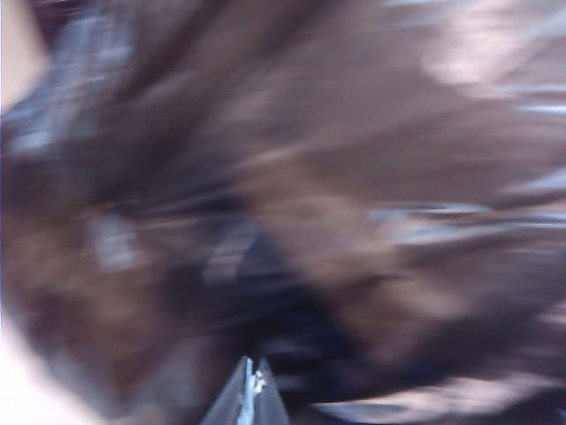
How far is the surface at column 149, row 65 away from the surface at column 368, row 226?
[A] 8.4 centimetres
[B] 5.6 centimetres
A
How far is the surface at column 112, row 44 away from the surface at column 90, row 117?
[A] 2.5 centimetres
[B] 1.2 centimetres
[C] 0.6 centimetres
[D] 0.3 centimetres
A
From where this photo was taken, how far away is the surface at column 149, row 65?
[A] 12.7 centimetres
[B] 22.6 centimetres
A
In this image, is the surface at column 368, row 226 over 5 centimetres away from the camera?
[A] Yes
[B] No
A
